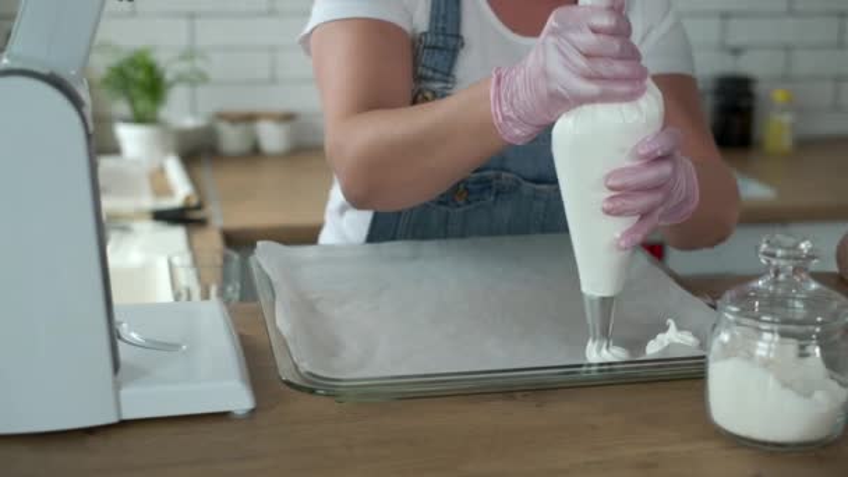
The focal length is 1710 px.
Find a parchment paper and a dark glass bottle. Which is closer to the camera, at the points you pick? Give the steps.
Parchment paper: at (458, 307), depth ≈ 164.3 cm
Dark glass bottle: at (734, 112), depth ≈ 315.0 cm
Compare the depths: 164.3 < 315.0
Answer: parchment paper
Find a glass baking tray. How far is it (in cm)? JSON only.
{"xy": [459, 378], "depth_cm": 145.1}
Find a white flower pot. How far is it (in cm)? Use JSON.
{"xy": [145, 141], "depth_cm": 292.1}
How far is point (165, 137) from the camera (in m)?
2.936
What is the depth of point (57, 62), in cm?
134.7
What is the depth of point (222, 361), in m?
1.440
